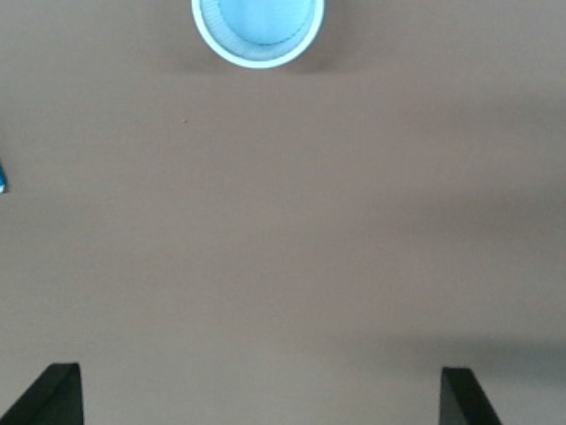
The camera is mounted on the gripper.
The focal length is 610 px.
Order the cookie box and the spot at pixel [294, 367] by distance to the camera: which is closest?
no cookie box visible
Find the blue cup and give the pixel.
[260, 0]
